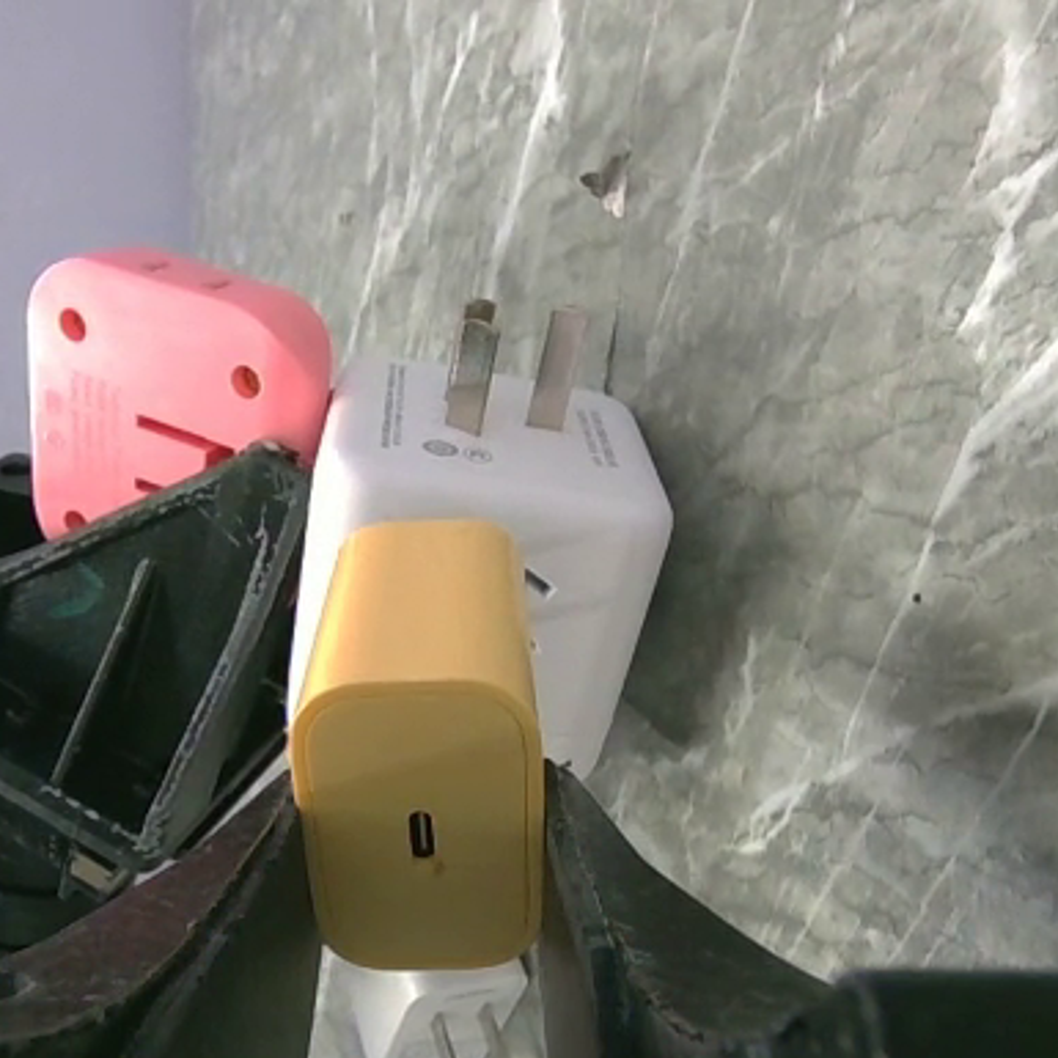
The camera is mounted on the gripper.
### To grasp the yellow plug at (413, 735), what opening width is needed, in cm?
2.7 cm

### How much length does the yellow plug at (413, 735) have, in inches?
2.3 in

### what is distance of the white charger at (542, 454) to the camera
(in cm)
17.9 cm

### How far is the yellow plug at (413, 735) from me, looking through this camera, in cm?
11.8 cm

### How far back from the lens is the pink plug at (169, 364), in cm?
18.7 cm

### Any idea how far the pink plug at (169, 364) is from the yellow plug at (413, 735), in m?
0.102 m

